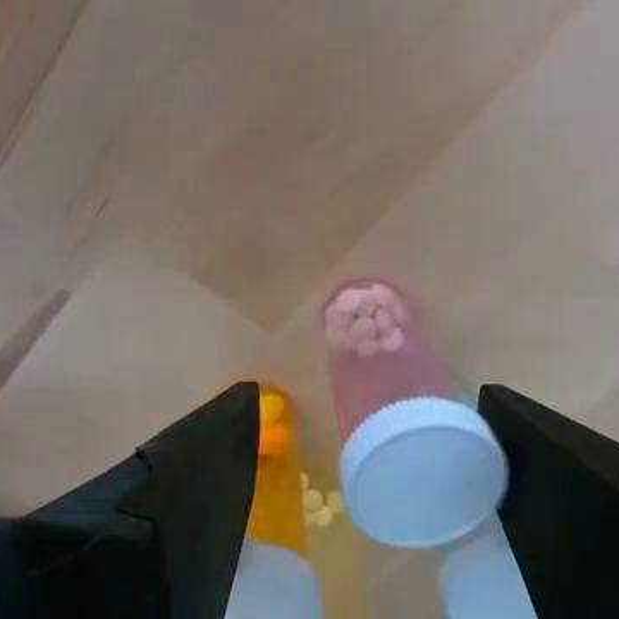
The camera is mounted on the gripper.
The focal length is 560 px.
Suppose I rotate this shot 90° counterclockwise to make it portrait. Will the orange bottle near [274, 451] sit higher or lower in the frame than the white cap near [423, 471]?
lower
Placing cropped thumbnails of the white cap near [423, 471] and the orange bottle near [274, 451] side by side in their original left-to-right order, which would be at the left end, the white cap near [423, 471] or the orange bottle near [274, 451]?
the orange bottle
